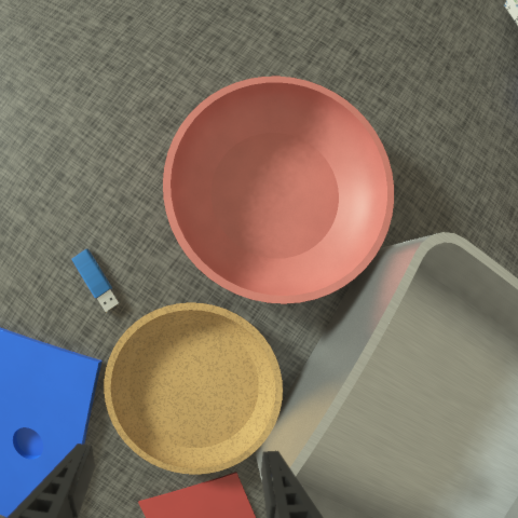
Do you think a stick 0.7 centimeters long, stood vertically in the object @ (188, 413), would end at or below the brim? yes
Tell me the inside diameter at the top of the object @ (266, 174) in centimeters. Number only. 14.1
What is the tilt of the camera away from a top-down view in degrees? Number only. 7
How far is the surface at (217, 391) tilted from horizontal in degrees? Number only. 0
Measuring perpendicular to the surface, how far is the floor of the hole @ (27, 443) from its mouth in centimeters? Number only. 0.7
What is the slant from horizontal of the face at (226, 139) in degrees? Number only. 31
